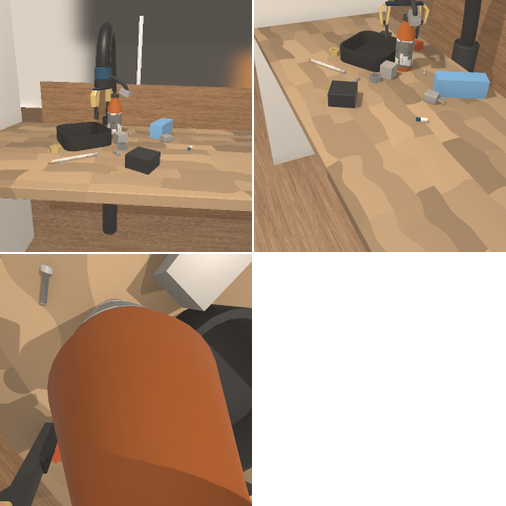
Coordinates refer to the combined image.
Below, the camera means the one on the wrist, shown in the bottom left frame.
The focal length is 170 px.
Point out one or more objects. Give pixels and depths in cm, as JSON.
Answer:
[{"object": "bottle", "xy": [143, 413], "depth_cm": 2.5}, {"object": "bolt", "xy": [45, 283], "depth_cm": 13.0}, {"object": "cube", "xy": [199, 276], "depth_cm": 11.3}]

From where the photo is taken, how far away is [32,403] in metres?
0.19

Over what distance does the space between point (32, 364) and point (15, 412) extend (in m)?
0.07

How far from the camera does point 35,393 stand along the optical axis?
0.599ft

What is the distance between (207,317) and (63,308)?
0.388ft

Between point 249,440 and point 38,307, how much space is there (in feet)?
0.89

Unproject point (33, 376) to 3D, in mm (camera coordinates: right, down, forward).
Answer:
(-101, -4, 172)

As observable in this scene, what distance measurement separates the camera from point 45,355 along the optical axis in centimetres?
16.3

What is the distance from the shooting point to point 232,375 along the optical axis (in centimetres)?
19.4

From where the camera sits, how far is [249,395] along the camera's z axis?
20.9cm

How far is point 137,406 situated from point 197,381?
0.01 meters

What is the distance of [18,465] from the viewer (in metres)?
0.52

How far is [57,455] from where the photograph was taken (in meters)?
0.20

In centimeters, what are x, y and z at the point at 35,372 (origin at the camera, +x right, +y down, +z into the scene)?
(-9.9, -0.8, 17.1)

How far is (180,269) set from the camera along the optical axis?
110mm
